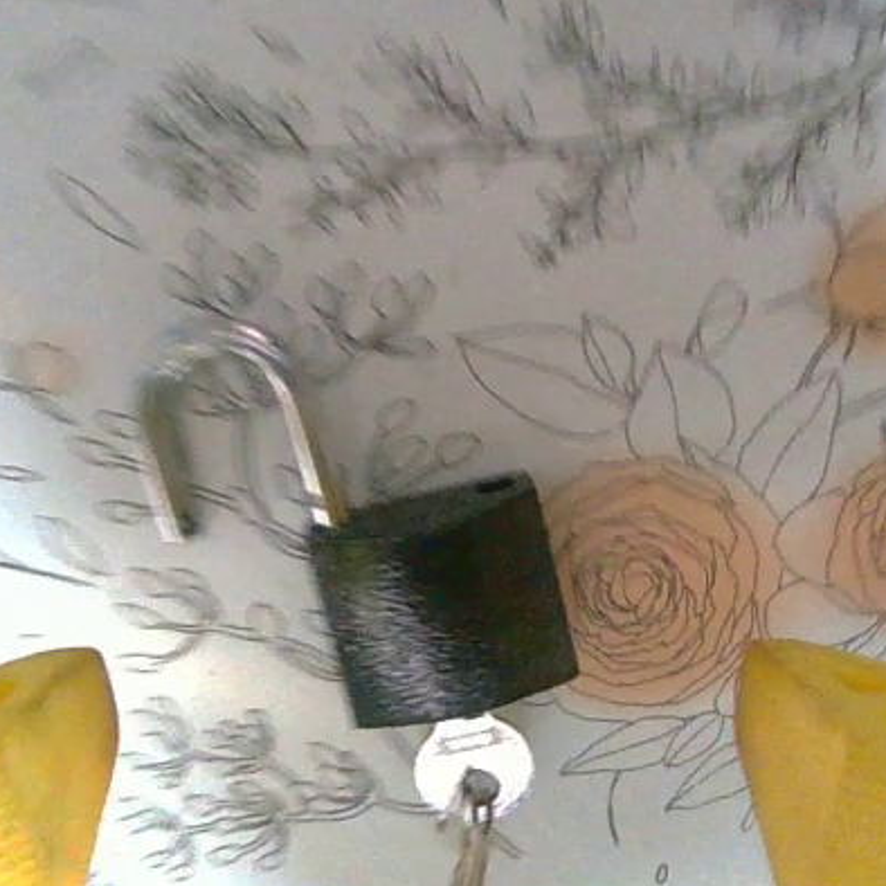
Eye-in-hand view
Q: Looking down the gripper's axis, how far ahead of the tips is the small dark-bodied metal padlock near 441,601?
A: 0.7 in.
